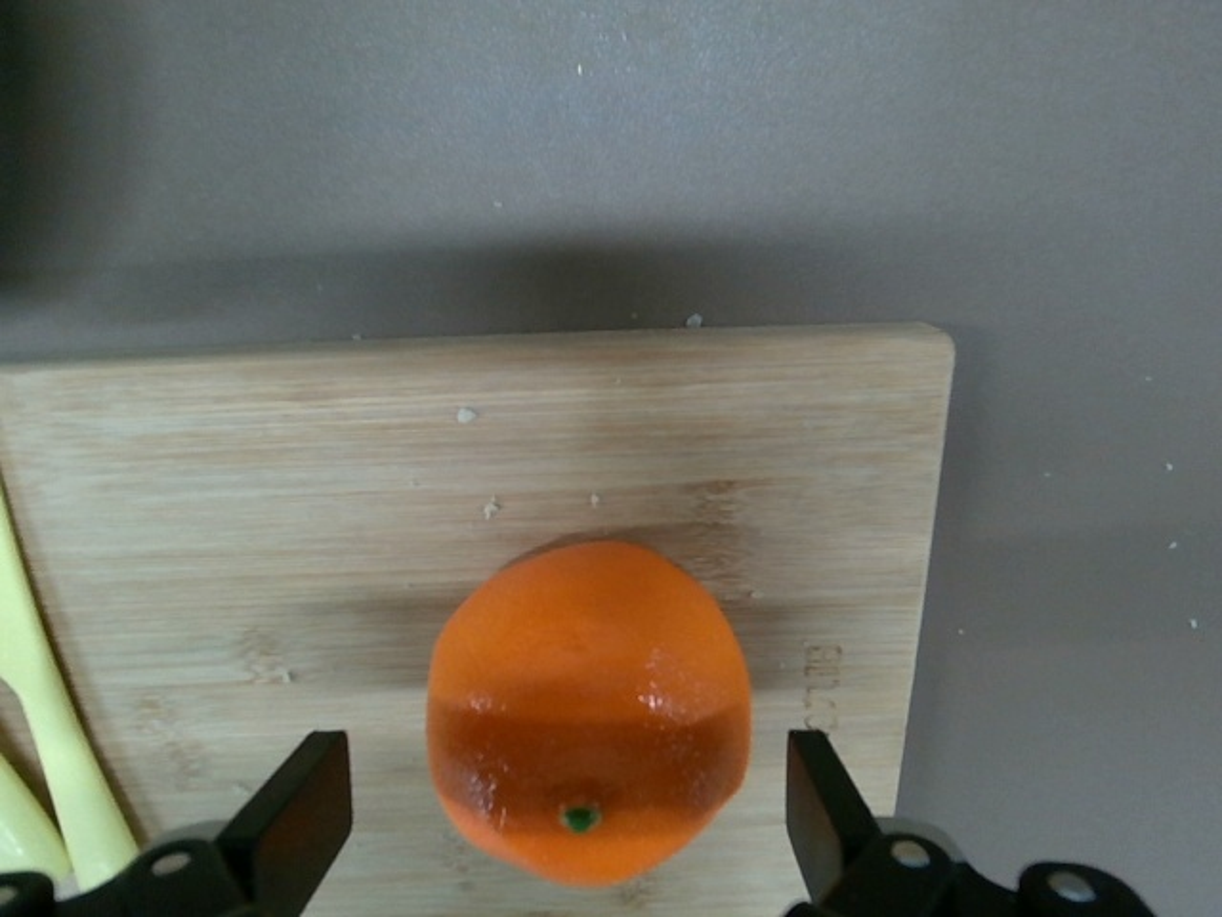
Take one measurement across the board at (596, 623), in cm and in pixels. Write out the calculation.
Real size ≈ 23.2 cm
Edges: (51, 634), (918, 617)
Size in pixels = √((918 - 51)² + (634 - 617)²) = 867 px
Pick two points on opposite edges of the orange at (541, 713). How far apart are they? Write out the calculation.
Real size ≈ 6.8 cm
Edges: (428, 713), (749, 713)
Size in pixels = 749 - 428 = 321 px
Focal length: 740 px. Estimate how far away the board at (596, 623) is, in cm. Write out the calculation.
Depth = focal length · real size / size in pixels = 740 · 23.2 / 867 = 19.8 cm
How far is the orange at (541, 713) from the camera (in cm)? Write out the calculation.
Depth = focal length · real size / size in pixels = 740 · 6.8 / 321 = 15.7 cm
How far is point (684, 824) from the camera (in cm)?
15.1
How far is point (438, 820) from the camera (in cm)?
22.2
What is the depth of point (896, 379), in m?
0.173
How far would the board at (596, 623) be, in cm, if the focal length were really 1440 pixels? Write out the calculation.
Depth = focal length · real size / size in pixels = 1440 · 23.2 / 867 = 38.5 cm
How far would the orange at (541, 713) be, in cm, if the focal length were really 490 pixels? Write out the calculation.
Depth = focal length · real size / size in pixels = 490 · 6.8 / 321 = 10.4 cm
